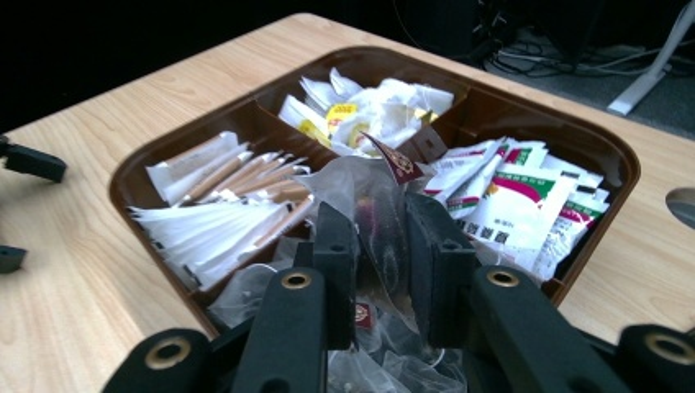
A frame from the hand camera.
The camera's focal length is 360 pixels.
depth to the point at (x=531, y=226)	0.201 m
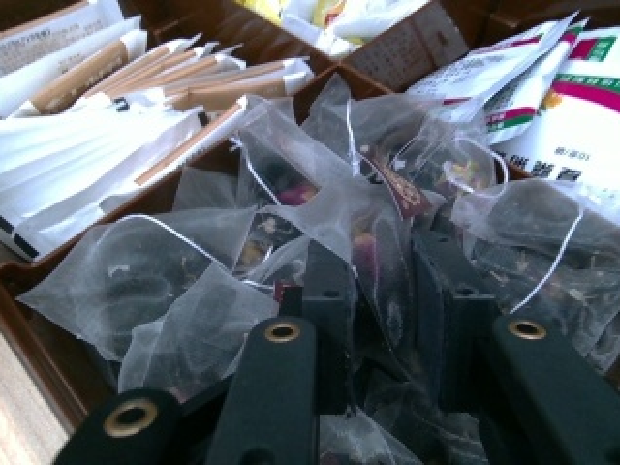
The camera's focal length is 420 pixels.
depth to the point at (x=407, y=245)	0.088 m
